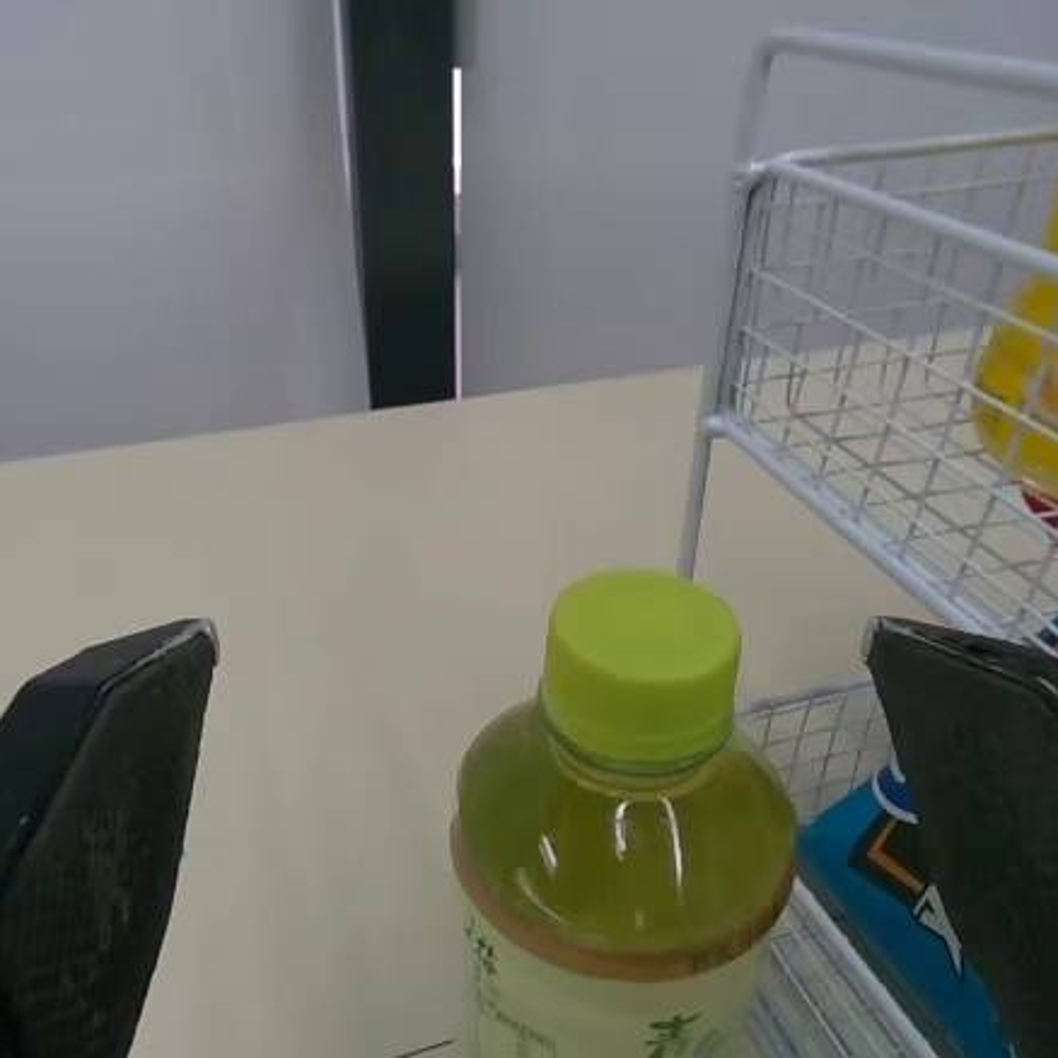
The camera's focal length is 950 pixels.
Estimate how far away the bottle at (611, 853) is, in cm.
15.9
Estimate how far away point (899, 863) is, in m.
0.230
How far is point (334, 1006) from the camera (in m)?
0.258
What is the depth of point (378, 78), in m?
0.598
